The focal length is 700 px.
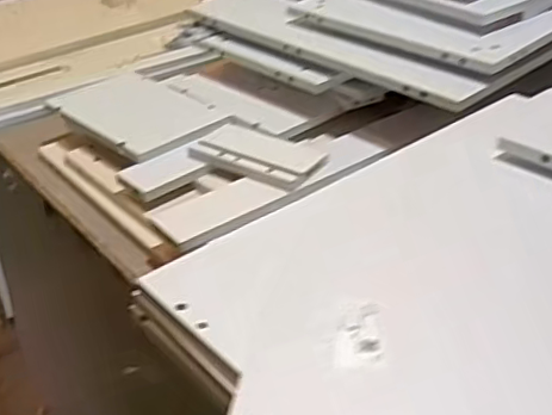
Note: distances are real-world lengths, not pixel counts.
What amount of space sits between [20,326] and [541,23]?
1.301 metres

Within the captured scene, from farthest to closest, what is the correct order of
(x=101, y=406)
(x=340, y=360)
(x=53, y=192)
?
(x=101, y=406) → (x=53, y=192) → (x=340, y=360)

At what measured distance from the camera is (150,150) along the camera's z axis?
108.3cm

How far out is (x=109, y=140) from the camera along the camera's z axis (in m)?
1.097

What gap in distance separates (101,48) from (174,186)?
2.099ft

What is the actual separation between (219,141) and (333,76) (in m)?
0.212

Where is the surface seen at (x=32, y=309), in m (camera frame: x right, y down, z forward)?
(-0.563, 0.235, 1.634)

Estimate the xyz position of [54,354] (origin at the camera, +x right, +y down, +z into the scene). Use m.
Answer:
(-0.519, 0.343, 1.660)

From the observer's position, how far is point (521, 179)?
788 mm

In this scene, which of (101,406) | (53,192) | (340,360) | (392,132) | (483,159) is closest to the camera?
(340,360)

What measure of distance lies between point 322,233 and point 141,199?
0.374 m

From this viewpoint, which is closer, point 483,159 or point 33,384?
point 483,159

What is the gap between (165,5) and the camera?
1.797 metres

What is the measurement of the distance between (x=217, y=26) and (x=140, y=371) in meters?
0.613

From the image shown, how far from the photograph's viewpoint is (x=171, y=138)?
111.6cm

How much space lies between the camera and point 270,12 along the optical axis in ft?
4.170

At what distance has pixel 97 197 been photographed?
3.613 feet

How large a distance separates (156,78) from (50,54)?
14.47 inches

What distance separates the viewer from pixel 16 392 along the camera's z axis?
1.707m

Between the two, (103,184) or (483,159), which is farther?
(103,184)

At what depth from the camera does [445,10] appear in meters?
1.140

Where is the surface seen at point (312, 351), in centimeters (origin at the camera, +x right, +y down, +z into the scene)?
(2.8, 11.1, 55.6)

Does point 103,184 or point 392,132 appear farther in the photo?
point 392,132
